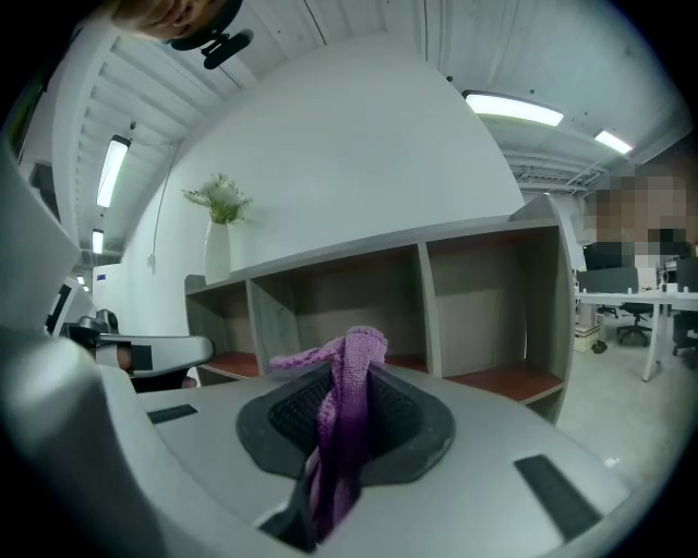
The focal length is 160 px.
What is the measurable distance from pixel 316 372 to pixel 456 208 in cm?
40.9

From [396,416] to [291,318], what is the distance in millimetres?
367

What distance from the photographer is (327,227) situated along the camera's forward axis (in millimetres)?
397

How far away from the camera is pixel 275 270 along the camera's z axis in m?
0.276

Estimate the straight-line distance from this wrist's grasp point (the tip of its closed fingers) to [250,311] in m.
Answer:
0.252

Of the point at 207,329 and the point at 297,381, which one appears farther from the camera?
the point at 207,329

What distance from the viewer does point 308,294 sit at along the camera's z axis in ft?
1.320

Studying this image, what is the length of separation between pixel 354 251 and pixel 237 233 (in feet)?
1.584

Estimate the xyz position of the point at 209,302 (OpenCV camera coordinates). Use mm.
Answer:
(-450, 75, 432)

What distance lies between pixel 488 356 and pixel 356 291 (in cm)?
33.2

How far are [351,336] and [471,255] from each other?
33.3 cm

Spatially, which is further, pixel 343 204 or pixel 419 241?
pixel 343 204

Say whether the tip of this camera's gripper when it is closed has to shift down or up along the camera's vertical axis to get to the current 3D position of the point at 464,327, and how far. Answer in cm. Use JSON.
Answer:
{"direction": "down", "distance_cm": 4.8}

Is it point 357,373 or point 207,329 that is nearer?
point 357,373

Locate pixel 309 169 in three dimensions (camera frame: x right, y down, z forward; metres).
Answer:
(-0.121, -0.323, 0.425)

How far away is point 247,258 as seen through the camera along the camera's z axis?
0.468m

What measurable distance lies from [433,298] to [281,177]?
53.8 cm

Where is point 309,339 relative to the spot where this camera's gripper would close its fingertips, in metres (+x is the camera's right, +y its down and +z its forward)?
(-0.097, 0.100, 0.290)

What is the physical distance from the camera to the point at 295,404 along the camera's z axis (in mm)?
65

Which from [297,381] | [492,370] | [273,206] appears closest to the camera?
[297,381]

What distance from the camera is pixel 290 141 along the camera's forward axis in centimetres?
45.5

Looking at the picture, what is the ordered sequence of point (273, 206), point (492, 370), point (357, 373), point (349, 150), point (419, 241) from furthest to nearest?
point (273, 206), point (349, 150), point (492, 370), point (419, 241), point (357, 373)

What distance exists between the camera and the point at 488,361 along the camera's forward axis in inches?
10.85

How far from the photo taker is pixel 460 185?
1.042ft

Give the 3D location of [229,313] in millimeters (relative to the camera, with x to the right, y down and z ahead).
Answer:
(-400, 114, 470)

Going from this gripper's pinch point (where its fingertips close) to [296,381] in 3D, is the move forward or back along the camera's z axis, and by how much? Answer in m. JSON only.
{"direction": "back", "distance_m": 0.034}

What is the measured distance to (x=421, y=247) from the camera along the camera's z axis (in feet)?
0.678
